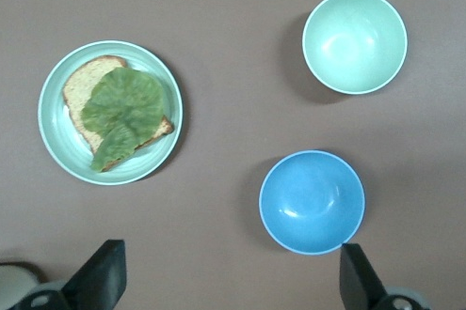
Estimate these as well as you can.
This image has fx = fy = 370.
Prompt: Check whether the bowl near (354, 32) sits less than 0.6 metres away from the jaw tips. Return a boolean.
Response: True

